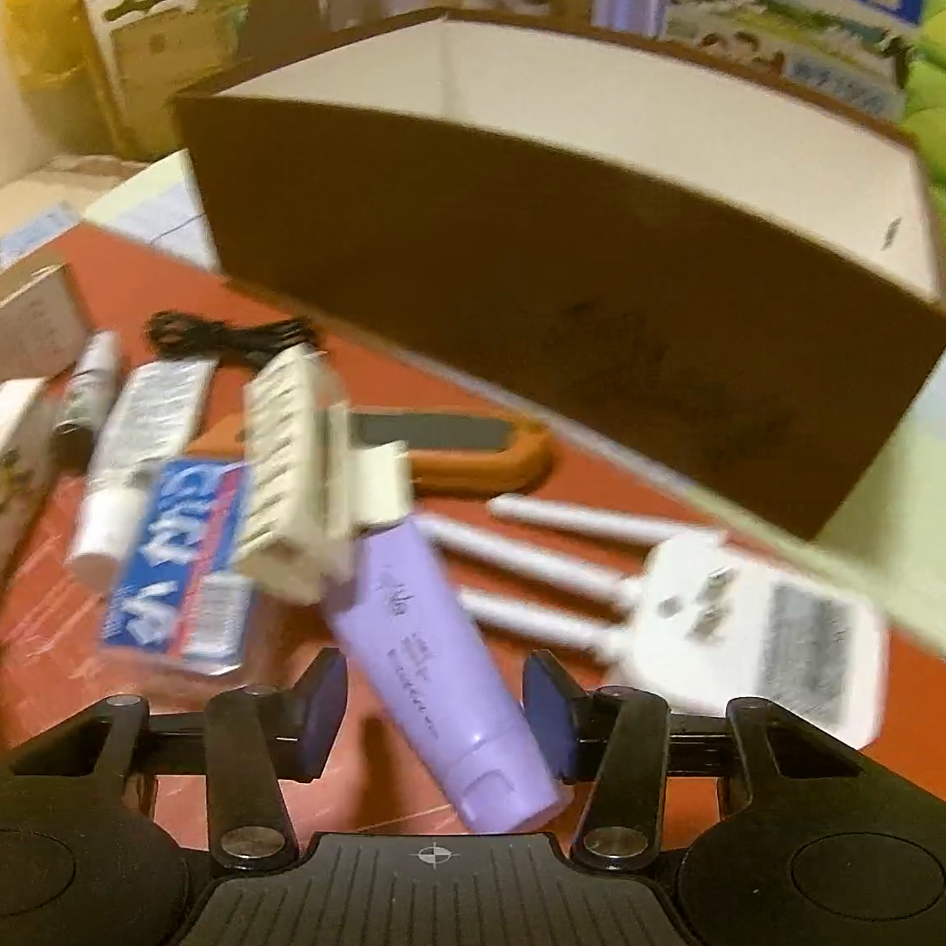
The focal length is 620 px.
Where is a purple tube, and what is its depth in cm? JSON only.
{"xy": [515, 785], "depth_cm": 12.4}
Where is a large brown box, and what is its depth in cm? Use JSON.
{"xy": [690, 255], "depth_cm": 16.2}
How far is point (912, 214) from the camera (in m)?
0.21
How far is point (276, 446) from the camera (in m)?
0.20
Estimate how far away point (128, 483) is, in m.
0.22
